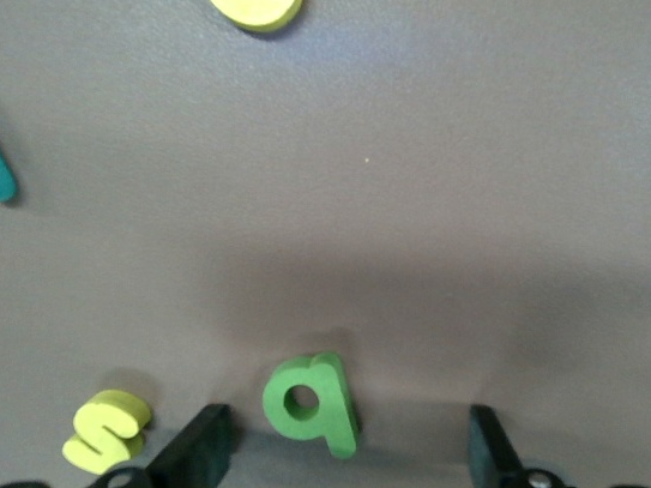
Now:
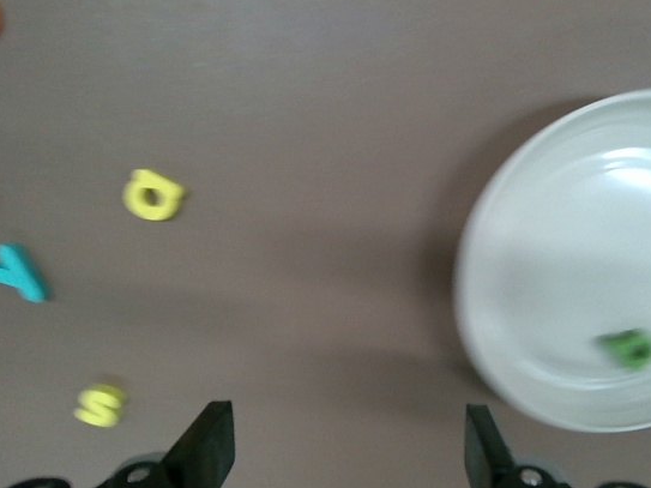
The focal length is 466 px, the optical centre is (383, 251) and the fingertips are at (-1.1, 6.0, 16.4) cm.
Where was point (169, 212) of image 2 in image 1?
[283, 12]
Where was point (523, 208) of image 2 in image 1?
out of view
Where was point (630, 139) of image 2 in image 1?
out of view
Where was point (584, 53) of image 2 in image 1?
out of view
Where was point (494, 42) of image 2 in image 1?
out of view
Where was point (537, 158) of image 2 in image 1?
out of view
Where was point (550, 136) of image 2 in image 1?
out of view
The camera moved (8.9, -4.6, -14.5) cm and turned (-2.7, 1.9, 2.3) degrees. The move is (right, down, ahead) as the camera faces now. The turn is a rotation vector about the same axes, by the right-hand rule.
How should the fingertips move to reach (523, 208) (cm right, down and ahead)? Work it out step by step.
Same point in image 1: out of view, so can't triangulate
Depth ~ 26.2 cm
Right of the camera = (x - centre x) * depth / focal length = (523 - 383) * 26.2 / 466 = 7.9 cm
Down from the camera = (y - centre y) * depth / focal length = (208 - 251) * 26.2 / 466 = -2.4 cm
Offset = (right, down, depth) - fingertips = (7.9, -2.4, 26.2) - (-1.1, 6.0, 16.4) = (9.0, -8.4, 9.8) cm
Between the fingers? no
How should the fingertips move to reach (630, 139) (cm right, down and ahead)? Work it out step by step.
Same point in image 1: out of view, so can't triangulate
Depth ~ 25.5 cm
Right of the camera ~ 13.7 cm
Down from the camera ~ -6.2 cm
Offset = (right, down, depth) - fingertips = (13.7, -6.2, 25.5) - (-1.1, 6.0, 16.4) = (14.8, -12.2, 9.1) cm
Between the fingers? no
